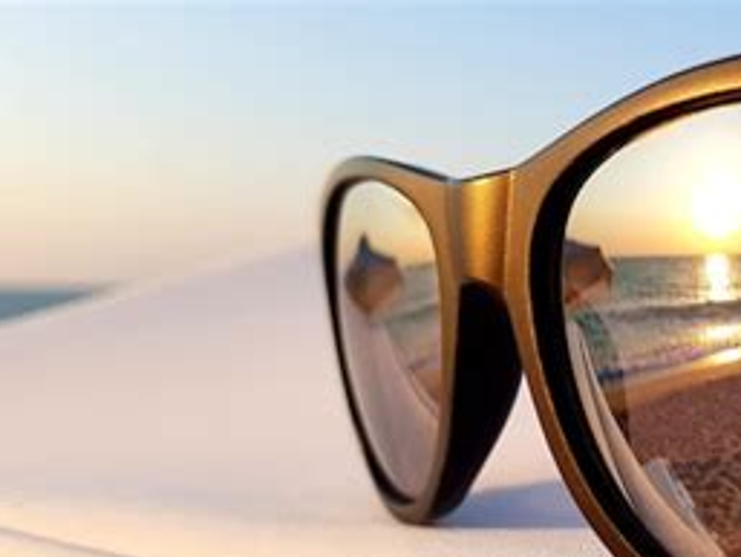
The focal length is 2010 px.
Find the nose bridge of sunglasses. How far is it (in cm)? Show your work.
Location: (480, 226)
Edges: (480, 177), (480, 281)
Size in pixels = 281 - 177 = 104 px
Actual size ≈ 1.1 cm
Depth = focal length · actual size / size in pixels = 2010 · 1.1 / 104 = 21.3 cm
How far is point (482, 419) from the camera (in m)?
0.245
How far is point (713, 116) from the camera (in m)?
0.187
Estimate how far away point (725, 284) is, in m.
0.194
